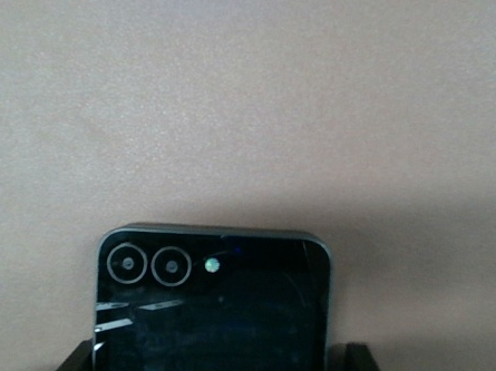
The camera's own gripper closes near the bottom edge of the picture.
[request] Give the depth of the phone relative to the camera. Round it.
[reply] approximately 13 centimeters
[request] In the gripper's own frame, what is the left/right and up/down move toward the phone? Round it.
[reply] 0 centimeters left, 2 centimeters up
